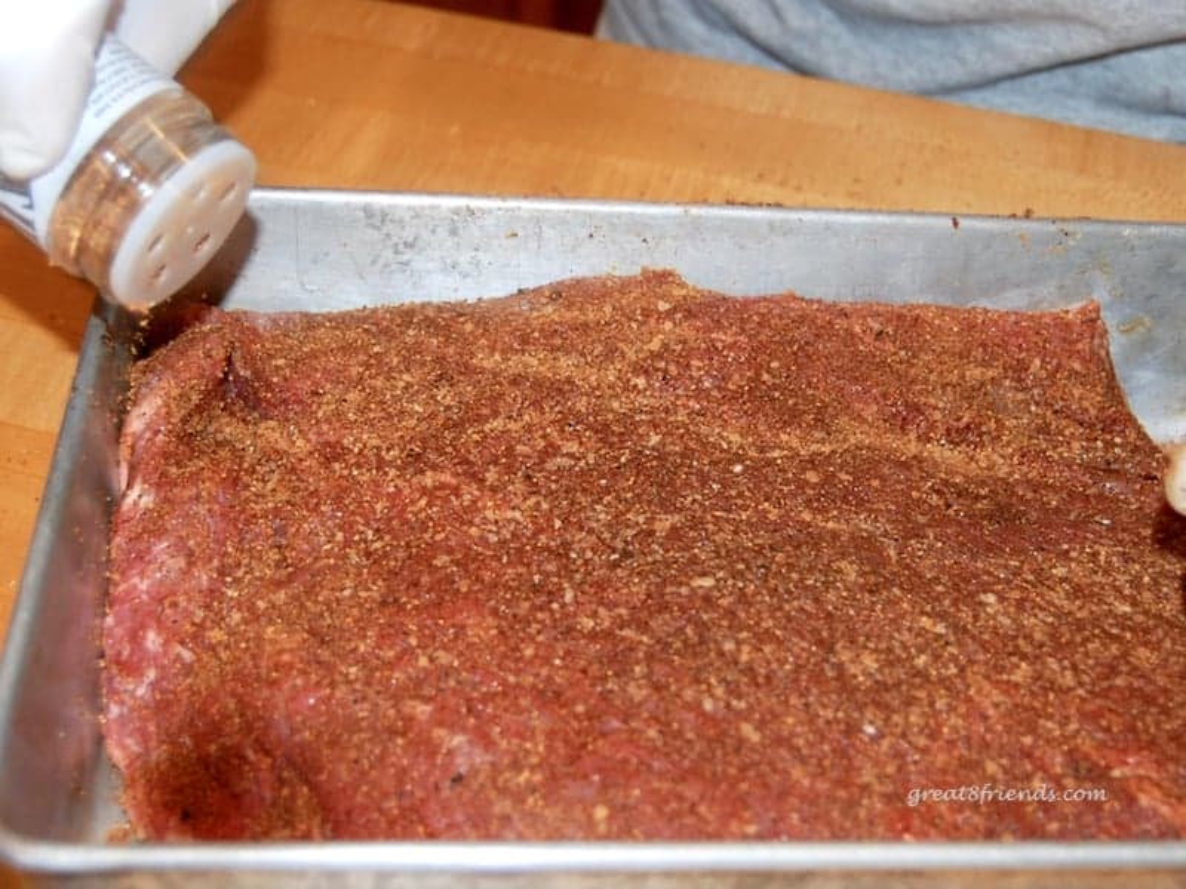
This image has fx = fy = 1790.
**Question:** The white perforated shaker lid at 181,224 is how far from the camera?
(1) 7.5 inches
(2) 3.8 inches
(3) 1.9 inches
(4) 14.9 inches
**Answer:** 4

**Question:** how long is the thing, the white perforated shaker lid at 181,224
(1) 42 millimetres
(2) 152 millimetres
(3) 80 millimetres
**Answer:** 1

